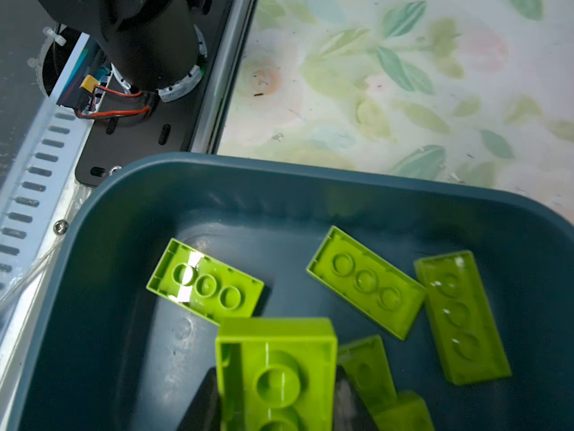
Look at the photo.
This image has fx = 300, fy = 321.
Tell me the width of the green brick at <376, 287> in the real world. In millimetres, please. 32
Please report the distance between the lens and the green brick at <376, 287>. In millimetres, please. 179
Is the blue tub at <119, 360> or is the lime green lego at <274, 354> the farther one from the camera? blue tub
